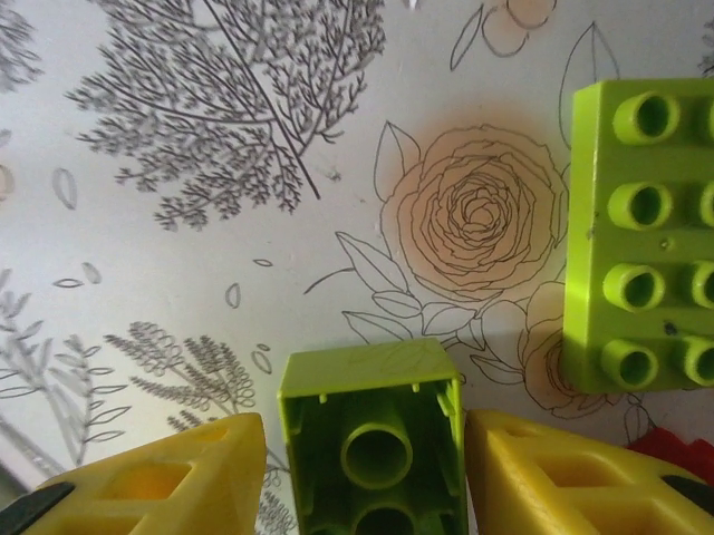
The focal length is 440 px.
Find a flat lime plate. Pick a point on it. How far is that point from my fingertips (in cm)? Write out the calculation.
Where the fingertips would meet: at (365, 433), depth ≈ 9.3 cm
Flat lime plate: at (642, 234), depth ≈ 8.5 cm
Forward = object depth − fingertip depth = 8.5 − 9.3 = -0.8 cm
Right of the fingertips ≈ 5.4 cm
Down from the fingertips ≈ -4.2 cm
Straight-line distance = √(forward² + right² + down²) = √((-0.8)² + 5.4² + (-4.2)²) = 6.9 cm
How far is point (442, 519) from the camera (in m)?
0.087
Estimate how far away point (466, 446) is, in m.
0.090
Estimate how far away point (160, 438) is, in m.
0.098
